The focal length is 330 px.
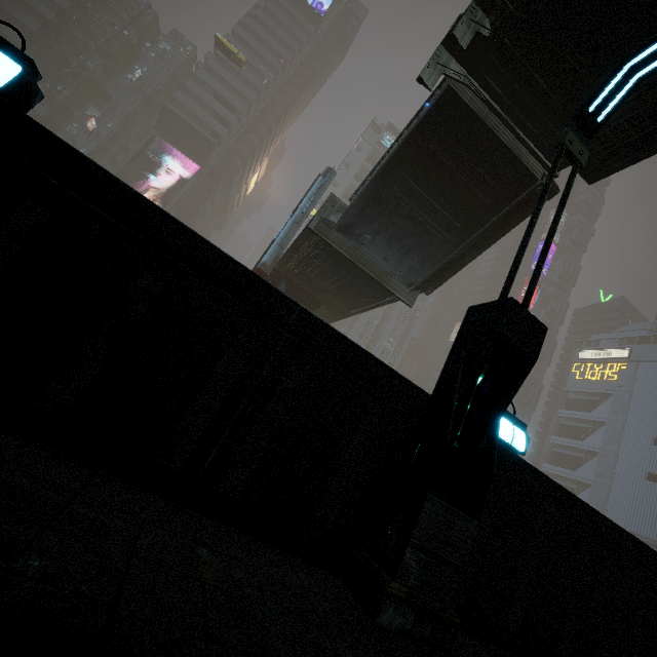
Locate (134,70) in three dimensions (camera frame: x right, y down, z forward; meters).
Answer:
(-32.05, -42.76, 54.41)

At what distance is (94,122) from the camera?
51.3 metres

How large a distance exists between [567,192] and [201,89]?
6640cm

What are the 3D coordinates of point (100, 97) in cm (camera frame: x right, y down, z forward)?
(-3716, -3766, 5344)

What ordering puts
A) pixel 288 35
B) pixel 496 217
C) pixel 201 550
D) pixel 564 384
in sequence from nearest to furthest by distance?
1. pixel 201 550
2. pixel 496 217
3. pixel 288 35
4. pixel 564 384

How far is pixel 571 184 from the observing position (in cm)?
419

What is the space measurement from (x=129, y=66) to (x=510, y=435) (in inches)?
3137

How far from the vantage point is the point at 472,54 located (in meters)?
9.25

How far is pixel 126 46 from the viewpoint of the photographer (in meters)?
54.6

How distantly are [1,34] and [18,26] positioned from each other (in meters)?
2.67

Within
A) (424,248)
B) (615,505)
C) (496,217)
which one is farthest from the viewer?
(615,505)

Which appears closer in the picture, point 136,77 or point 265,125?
point 136,77

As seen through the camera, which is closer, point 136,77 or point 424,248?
point 424,248

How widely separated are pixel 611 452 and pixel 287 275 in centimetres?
6969

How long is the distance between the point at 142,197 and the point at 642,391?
8208 cm

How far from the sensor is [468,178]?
36.2 feet

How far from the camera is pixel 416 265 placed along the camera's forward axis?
1348cm

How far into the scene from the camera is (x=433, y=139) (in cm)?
1052

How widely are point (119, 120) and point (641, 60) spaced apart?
68.2 meters

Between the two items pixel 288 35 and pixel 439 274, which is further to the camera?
pixel 288 35

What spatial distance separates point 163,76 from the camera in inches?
2207

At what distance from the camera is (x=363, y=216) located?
12594 mm

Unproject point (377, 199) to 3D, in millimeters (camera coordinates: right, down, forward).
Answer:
(1795, -4743, 12094)
